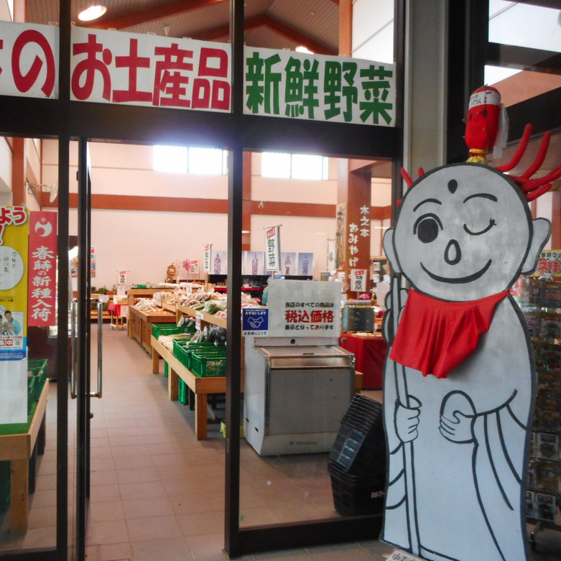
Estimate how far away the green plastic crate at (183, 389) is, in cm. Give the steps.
Edge pixels: (183, 379), (183, 404)
Physical span ≈ 29.0 cm
Apparent span = 404 - 379 = 25 px
Focal length ≈ 540 px
Distance = focal length · physical span / apparent span = 540 · 29.0 / 25 = 626.4 cm
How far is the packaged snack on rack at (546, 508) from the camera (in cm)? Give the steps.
Edge pixels: (545, 493), (545, 521)
Physical span ≈ 14.2 cm
Apparent span = 521 - 493 = 28 px
Distance = focal length · physical span / apparent span = 540 · 14.2 / 28 = 273.9 cm
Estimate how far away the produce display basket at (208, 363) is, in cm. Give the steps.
Edge pixels: (191, 364), (226, 364)
Physical span ≈ 32.1 cm
Apparent span = 226 - 191 = 35 px
Distance = focal length · physical span / apparent span = 540 · 32.1 / 35 = 495.3 cm
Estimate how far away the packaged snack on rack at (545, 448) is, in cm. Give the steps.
Edge pixels: (545, 432), (545, 460)
Physical span ≈ 14.2 cm
Apparent span = 460 - 432 = 28 px
Distance = focal length · physical span / apparent span = 540 · 14.2 / 28 = 273.9 cm
